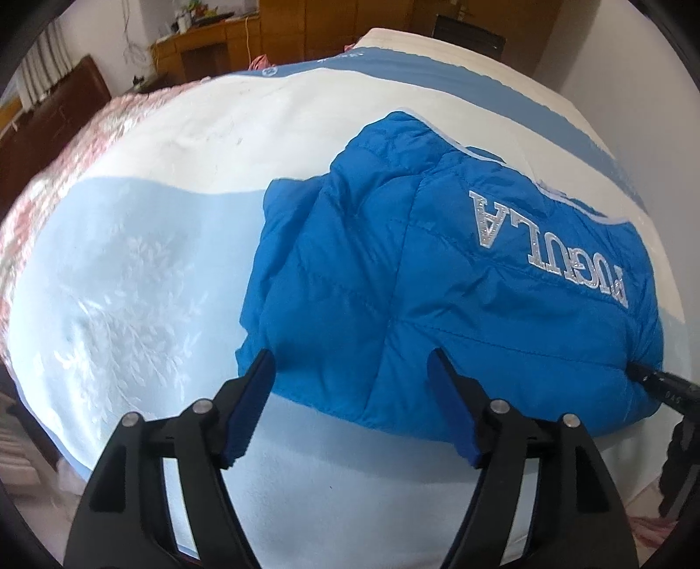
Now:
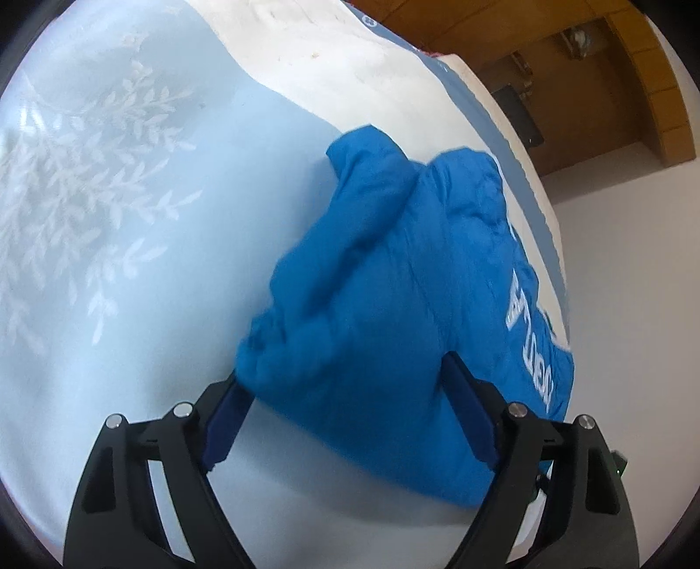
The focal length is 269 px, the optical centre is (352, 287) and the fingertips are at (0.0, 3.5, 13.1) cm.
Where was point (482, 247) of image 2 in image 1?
[402, 200]
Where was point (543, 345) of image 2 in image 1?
[578, 235]
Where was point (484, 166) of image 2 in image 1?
[392, 127]
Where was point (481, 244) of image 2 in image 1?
[400, 199]
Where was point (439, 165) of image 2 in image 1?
[332, 168]
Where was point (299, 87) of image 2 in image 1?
[237, 177]
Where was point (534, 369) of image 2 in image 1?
[566, 267]
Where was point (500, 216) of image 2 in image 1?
[434, 155]
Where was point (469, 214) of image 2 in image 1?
[381, 182]
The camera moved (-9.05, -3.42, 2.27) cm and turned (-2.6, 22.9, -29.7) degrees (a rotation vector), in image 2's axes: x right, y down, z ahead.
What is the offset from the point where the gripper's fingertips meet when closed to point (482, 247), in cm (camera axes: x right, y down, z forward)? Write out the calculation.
Same point in image 1: (402, 200)
Lens distortion: small
Corrected for the turn = (402, 200) rotated by (2.6, -22.9, 29.7) degrees = (338, 198)
Shift in x = 338 − 482 = -144 px
Pixels from centre = 338 − 352 = -14 px
Depth = (focal length × move right − pixels from centre × move ahead) ÷ shift = (269 × (-9.05) − (-14) × 2.27) ÷ (-144) = (-2434.45 − (-31.78)) ÷ (-144) = -2402.67 ÷ (-144) = 16.7 cm
Right of the camera ≈ 8.9 cm
Down from the camera ≈ -2.8 cm
From the fingertips = (right, down, depth) − fingertips = (8.9, -2.8, 16.7) − (0.0, 3.5, 13.1) = (8.9, -6.3, 3.6) cm
Between the fingers? no
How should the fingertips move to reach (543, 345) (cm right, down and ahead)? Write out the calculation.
Same point in image 1: (578, 235)
Lens distortion: significant, but it mostly cancels in the depth
Corrected for the turn = (578, 235) rotated by (2.6, -22.9, 29.7) degrees = (438, 306)
Shift in x = 438 − 543 = -105 px
Pixels from centre = 438 − 352 = 86 px
Depth = (focal length × move right − pixels from centre × move ahead) ÷ shift = (269 × (-9.05) − 86 × 2.27) ÷ (-105) = (-2434.45 − 195.22) ÷ (-105) = -2629.67 ÷ (-105) = 25.0 cm
Right of the camera ≈ 22.3 cm
Down from the camera ≈ 6.7 cm
From the fingertips = (right, down, depth) − fingertips = (22.3, 6.7, 25.0) − (0.0, 3.5, 13.1) = (22.3, 3.2, 11.9) cm
Between the fingers? no
